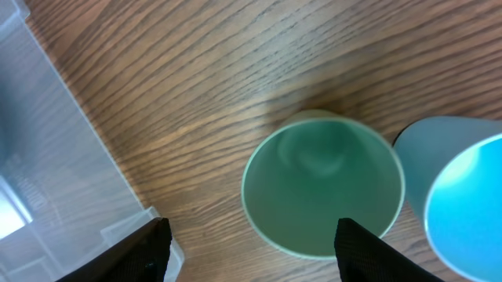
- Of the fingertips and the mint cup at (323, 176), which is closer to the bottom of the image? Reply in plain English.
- The fingertips are closer to the bottom edge than the mint cup at (323, 176).
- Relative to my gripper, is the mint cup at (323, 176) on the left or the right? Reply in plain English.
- To reach the mint cup at (323, 176), the hand has to go right.
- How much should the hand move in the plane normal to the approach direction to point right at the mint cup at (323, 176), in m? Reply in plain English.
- To line the gripper up with the mint cup at (323, 176) in its own frame, it should move 0.058 metres right and 0.038 metres down.
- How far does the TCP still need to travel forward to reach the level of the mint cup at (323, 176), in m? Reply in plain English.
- Along the gripper's pointing direction, the mint cup at (323, 176) lies ahead of the fingertips by 0.098 metres.
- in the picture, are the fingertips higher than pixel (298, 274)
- Yes.
